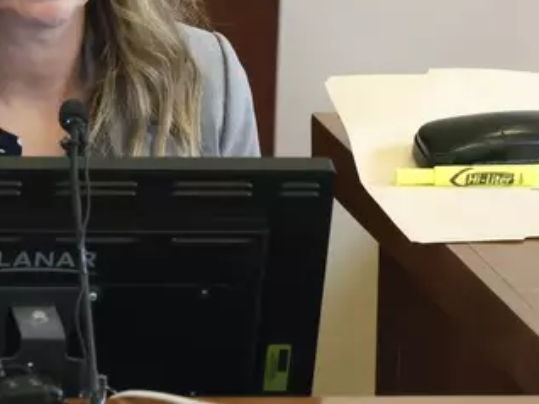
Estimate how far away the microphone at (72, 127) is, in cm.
617.6
